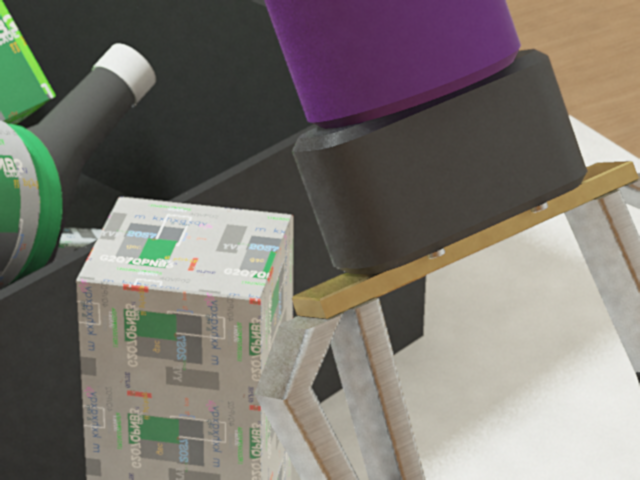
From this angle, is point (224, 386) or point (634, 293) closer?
point (634, 293)

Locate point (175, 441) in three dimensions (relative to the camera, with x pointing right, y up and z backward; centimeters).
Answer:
(-6.1, -8.5, -93.6)

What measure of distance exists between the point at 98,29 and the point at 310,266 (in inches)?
10.61

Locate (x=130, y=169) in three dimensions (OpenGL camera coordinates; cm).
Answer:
(-11.7, 4.3, -137.1)

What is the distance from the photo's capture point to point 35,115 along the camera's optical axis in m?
1.415

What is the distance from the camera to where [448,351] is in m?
1.246

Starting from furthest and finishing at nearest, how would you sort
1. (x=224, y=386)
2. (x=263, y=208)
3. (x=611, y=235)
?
(x=263, y=208) → (x=224, y=386) → (x=611, y=235)

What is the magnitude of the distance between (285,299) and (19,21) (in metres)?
0.496

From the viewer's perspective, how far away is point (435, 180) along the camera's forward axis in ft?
1.948

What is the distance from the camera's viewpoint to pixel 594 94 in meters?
3.277

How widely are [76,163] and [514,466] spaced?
278 mm

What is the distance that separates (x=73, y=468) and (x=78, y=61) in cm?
37.8

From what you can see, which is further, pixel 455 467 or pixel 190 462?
pixel 455 467

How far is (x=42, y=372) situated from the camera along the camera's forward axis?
1.013 meters

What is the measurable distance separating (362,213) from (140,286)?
1.056 ft

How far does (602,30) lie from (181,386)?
2.618 metres

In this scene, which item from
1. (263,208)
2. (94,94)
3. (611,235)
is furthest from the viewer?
(94,94)

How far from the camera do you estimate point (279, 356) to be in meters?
0.598

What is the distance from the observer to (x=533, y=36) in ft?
11.287

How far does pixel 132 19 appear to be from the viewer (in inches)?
51.70

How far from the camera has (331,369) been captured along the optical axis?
1.198 m

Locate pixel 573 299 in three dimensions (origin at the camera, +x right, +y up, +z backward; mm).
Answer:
(147, -35, -1294)

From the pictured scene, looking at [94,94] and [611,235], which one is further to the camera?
[94,94]
